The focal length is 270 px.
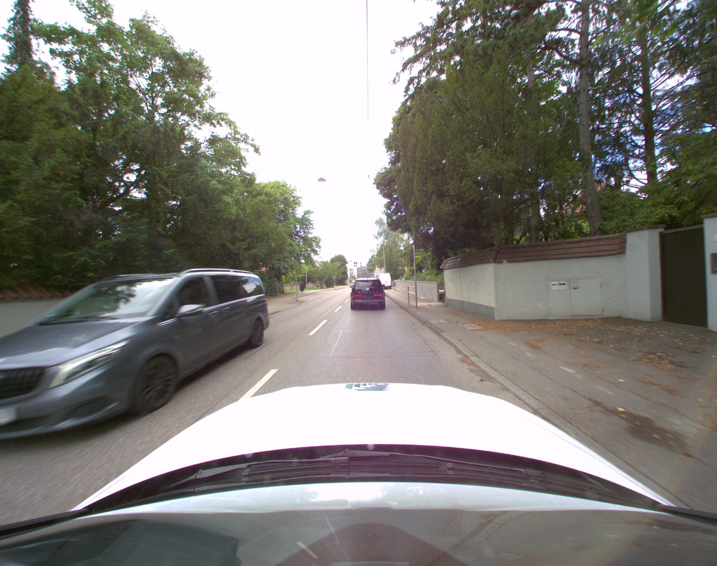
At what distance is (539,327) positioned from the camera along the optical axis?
656cm

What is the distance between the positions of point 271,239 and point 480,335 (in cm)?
1961

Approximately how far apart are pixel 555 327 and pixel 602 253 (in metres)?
2.76

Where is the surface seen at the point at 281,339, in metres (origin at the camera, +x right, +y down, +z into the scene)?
(-2.13, 1.48, 6.98)

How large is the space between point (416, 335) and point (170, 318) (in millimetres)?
5335

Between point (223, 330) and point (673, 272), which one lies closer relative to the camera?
point (223, 330)

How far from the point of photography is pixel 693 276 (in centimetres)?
578

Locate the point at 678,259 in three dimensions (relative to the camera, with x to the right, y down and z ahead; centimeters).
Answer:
(710, -50, 605)

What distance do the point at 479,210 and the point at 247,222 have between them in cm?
1778

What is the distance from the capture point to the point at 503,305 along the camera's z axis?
818 cm

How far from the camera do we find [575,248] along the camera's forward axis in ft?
24.5

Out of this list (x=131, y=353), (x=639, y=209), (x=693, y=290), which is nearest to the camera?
(x=131, y=353)

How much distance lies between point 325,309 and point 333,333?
6.51 m

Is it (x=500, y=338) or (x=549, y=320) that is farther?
(x=549, y=320)

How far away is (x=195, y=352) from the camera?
4.19 metres

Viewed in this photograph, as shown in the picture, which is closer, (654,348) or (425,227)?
(654,348)

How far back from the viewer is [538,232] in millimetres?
12428

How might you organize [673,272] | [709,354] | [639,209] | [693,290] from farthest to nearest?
[639,209] > [673,272] > [693,290] > [709,354]

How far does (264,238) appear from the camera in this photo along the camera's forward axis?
22.3 metres

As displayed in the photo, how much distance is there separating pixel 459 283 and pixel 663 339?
6.62 metres

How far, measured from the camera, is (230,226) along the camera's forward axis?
21.9 m

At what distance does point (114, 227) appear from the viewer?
8.66 metres

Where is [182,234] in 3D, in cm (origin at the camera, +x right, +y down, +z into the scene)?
(-718, -182, 1062)
